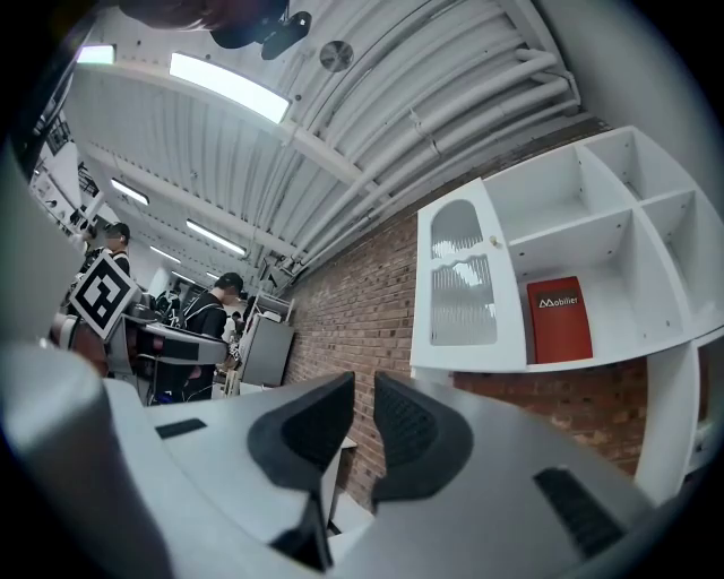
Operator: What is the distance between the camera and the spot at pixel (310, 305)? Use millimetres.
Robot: 2277mm
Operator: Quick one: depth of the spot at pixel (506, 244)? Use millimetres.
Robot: 373mm
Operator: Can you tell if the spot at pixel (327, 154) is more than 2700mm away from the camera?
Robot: nope
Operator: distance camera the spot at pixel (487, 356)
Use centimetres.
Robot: 32.0cm
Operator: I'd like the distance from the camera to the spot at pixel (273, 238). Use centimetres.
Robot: 270.1cm
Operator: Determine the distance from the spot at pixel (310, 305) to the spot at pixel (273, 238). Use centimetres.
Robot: 146.5cm
